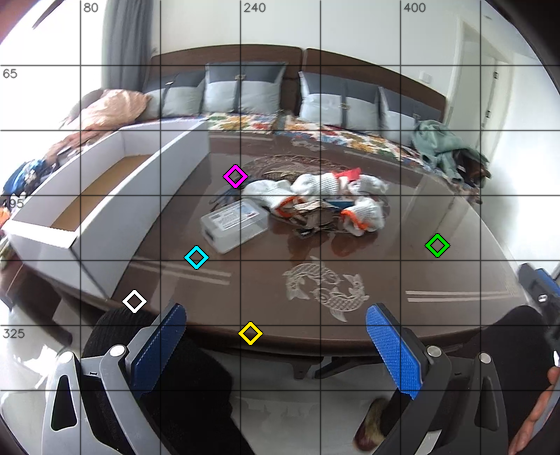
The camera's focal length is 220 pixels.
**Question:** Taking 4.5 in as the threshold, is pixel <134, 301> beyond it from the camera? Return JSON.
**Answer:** {"value": true}

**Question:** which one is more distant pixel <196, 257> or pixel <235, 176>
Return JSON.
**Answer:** {"value": "pixel <235, 176>"}

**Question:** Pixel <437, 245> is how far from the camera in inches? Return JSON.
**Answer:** {"value_in": 14.7}

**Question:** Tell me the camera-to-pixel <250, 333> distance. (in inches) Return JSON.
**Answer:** {"value_in": 9.0}

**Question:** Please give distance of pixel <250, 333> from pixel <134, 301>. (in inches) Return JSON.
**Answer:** {"value_in": 6.2}

